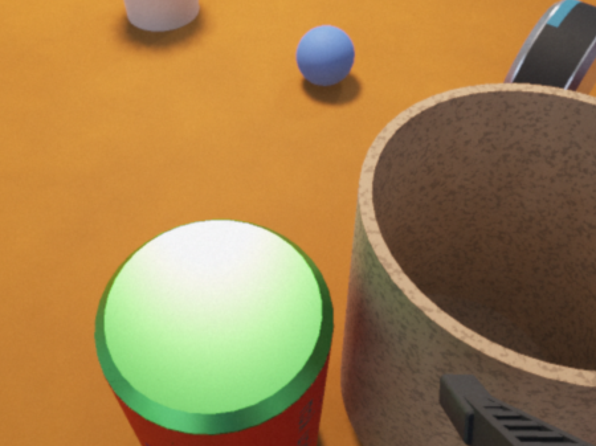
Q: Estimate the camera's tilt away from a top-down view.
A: around 38 degrees
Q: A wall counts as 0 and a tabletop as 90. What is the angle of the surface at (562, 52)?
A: around 53 degrees
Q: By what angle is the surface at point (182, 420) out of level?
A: around 45 degrees
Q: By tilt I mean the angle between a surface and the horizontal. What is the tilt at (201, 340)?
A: around 0 degrees
